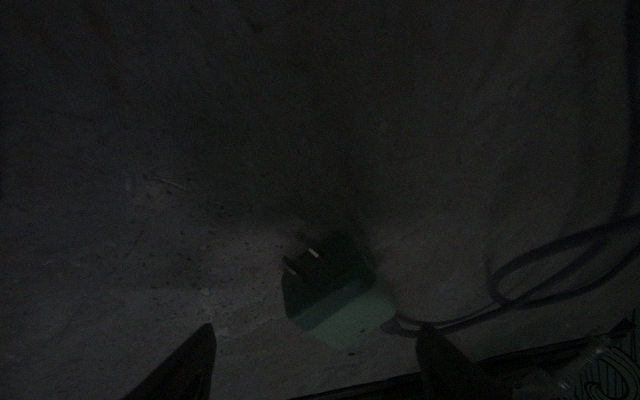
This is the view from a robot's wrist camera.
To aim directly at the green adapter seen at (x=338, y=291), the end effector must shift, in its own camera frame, up.
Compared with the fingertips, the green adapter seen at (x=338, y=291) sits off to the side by 0.9 cm to the right.
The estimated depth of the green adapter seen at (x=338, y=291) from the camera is 9.3 cm.
